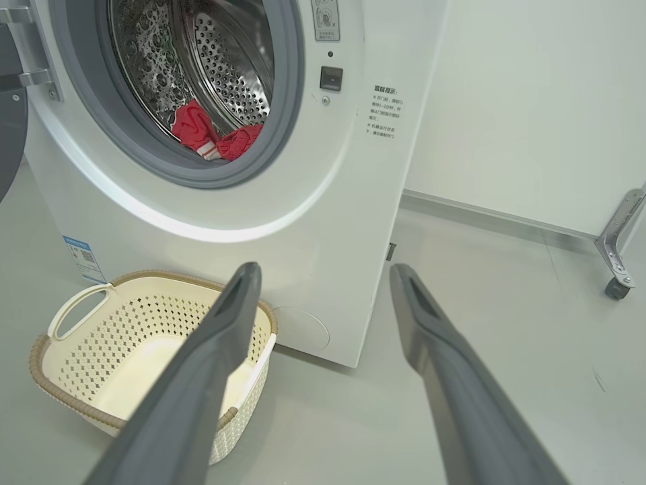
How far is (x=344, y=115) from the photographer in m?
0.320

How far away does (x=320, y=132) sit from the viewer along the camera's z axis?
13.42 inches

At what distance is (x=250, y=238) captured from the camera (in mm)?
430

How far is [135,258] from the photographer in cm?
52.5

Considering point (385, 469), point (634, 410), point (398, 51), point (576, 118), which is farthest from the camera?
point (576, 118)

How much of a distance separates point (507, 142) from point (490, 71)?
0.172 metres

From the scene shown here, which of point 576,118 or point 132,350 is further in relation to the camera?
point 576,118

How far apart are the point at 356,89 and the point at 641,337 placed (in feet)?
2.699

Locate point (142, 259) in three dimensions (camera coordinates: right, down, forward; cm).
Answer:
(-28.9, 2.8, 52.2)

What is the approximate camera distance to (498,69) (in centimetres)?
73.0

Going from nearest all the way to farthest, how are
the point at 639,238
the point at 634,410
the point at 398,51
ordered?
the point at 398,51
the point at 634,410
the point at 639,238

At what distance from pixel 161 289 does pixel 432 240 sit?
0.673 m

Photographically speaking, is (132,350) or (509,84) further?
(509,84)

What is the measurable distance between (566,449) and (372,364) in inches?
12.01

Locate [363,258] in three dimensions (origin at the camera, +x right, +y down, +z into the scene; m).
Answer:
(0.048, 0.019, 0.397)

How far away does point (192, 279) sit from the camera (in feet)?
1.633

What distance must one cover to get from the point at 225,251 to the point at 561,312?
721 millimetres

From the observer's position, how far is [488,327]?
670mm

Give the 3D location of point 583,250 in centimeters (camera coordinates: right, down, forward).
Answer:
(72.5, 2.4, 93.1)

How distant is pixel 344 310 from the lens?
1.501 feet

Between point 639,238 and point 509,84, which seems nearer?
point 509,84

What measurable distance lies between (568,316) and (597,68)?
52.0 cm

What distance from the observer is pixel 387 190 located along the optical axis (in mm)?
340
